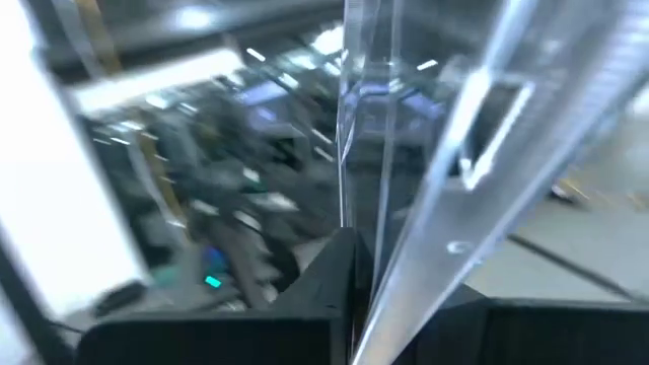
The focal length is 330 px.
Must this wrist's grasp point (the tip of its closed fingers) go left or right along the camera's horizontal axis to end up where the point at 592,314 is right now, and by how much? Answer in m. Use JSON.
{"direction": "right", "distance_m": 0.018}

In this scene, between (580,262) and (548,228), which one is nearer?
(580,262)

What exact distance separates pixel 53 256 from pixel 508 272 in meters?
3.89

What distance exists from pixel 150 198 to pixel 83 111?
1.02 metres

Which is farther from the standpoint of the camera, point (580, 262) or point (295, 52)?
point (295, 52)

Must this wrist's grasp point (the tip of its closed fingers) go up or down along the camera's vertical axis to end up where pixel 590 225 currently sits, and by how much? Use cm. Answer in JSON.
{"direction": "down", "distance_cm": 28.9}

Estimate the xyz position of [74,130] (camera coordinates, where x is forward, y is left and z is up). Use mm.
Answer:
(3064, 2410, 513)

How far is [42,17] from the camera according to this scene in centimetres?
292.2

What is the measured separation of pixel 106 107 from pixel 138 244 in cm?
141.5

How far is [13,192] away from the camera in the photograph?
9.348 ft

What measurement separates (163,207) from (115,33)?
5.783 ft

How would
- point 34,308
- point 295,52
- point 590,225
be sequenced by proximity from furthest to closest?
point 295,52 → point 590,225 → point 34,308

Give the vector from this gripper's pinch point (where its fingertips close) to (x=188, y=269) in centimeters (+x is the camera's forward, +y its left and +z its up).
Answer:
(121.1, 58.4, -32.2)

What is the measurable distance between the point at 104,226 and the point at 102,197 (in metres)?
0.29

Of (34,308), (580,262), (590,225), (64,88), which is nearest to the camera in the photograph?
(34,308)

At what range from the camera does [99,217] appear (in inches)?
126.38

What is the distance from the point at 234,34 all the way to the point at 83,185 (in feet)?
7.00

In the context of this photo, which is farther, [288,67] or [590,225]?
[288,67]

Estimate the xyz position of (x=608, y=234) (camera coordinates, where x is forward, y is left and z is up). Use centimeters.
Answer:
(229.1, -196.1, -35.2)

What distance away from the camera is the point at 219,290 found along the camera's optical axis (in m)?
1.10

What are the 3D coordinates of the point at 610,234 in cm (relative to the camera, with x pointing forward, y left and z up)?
(228.5, -197.0, -35.1)

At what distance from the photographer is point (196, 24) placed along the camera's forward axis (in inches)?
133.03

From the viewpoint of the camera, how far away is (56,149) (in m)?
2.99

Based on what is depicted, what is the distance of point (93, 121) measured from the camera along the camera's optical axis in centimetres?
315.8

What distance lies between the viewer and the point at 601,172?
321.0 cm

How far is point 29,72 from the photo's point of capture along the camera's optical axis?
2872mm

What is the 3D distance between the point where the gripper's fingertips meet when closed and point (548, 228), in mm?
3037
